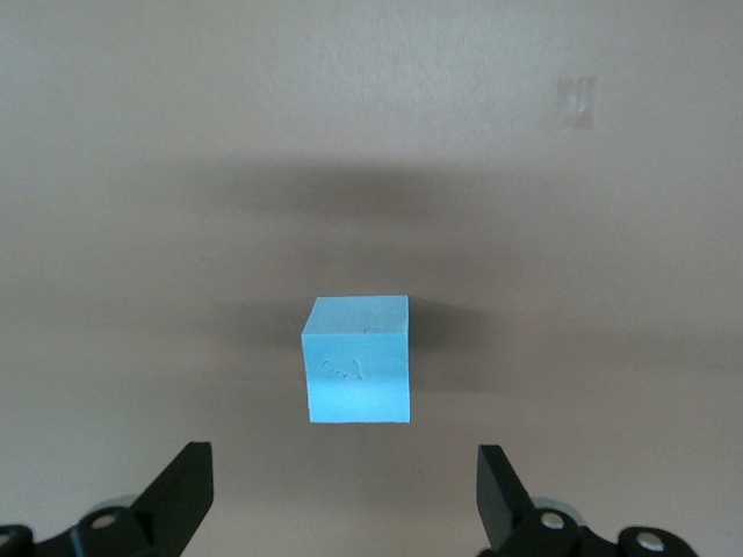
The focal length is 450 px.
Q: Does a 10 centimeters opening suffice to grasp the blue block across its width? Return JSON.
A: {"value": true}
